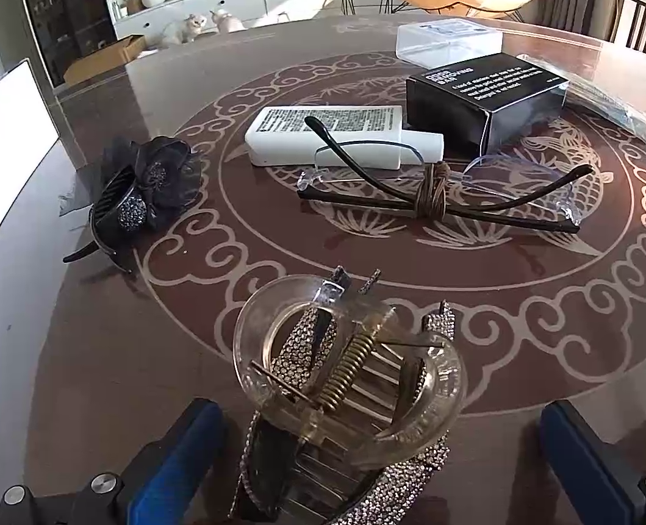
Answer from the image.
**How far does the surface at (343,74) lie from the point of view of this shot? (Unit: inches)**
Its depth is about 11 in.

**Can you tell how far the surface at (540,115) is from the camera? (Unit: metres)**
Approximately 0.20 m.

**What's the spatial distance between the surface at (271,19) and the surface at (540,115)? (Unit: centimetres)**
Around 277 cm, point to point.

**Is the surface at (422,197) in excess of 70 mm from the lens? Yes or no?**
yes

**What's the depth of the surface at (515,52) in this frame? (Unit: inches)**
13 in.

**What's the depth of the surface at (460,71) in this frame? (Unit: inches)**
I'd say 8 in.

